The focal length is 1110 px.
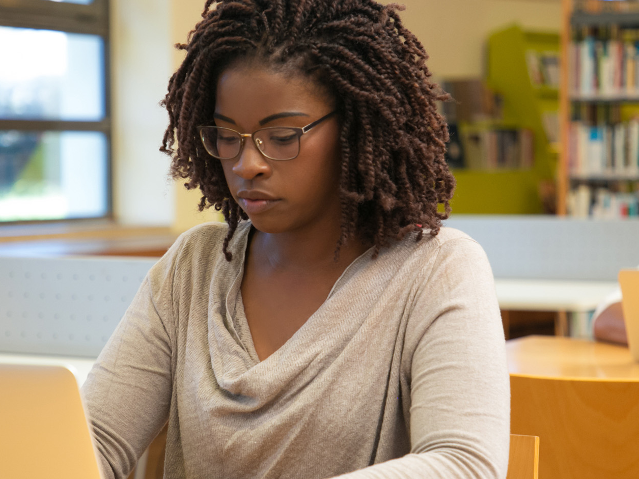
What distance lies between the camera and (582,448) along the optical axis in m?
1.58

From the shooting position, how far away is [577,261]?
4099 mm

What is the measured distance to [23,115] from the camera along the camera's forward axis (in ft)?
16.9

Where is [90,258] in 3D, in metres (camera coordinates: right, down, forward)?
(-0.53, 0.04, 2.56)

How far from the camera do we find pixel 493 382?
112 centimetres

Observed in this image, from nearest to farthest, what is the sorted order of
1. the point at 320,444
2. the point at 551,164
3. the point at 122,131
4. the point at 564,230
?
the point at 320,444 < the point at 564,230 < the point at 122,131 < the point at 551,164

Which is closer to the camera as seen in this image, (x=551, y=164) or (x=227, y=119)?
(x=227, y=119)

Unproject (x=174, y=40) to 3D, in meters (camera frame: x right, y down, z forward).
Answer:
(-0.66, -0.90, 5.01)

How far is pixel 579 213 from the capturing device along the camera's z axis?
5648 mm

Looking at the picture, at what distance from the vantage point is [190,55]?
1336 millimetres

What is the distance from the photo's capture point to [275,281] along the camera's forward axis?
1314mm

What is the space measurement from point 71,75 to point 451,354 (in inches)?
176

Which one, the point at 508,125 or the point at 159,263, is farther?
the point at 508,125

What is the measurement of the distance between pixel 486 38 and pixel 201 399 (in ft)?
26.1

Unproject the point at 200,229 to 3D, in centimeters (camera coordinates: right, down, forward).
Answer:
(-15, -1, 142)

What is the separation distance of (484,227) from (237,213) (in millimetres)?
2942

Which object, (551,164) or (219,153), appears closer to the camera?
(219,153)

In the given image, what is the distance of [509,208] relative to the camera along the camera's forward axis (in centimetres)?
847

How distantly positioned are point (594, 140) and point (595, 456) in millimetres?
4225

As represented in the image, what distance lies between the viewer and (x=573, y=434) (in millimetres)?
1579

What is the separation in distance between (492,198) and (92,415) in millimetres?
7272

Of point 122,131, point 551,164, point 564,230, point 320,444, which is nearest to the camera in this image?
point 320,444

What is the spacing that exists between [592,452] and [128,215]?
158 inches
